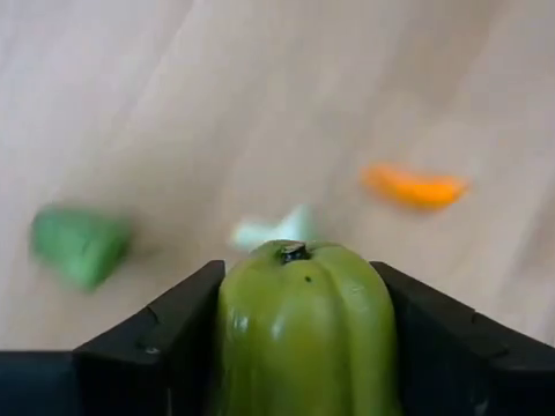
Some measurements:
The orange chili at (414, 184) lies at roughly 19 cm from the camera.
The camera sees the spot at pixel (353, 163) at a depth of 19 cm.
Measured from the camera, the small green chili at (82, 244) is 13 cm away.
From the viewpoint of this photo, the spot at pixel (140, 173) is 15 cm away.
